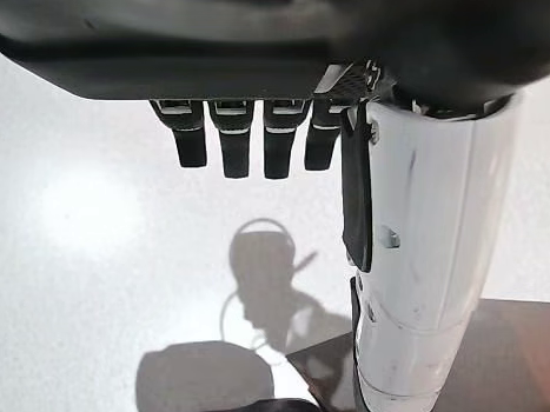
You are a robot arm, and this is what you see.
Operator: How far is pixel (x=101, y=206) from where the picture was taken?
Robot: 57.4 centimeters.
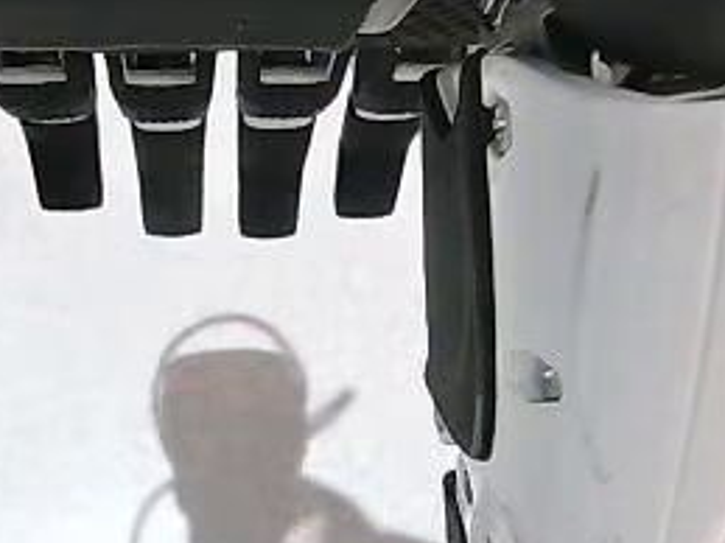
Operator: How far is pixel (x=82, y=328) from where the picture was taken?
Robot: 56.6 centimeters.
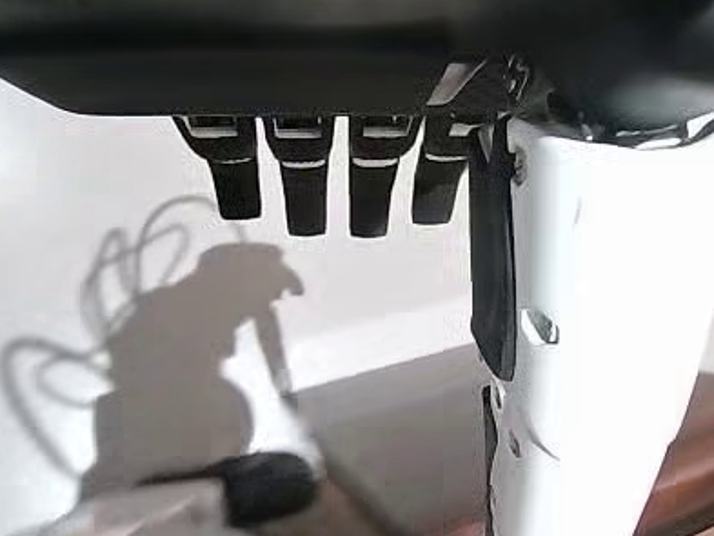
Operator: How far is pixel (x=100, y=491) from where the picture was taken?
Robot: 54.2 centimeters.
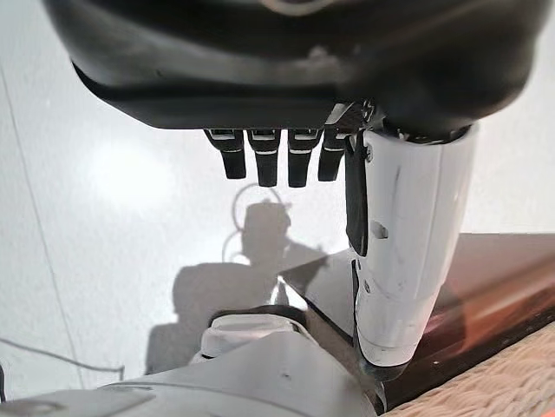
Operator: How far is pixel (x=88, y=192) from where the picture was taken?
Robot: 53.5 centimeters.
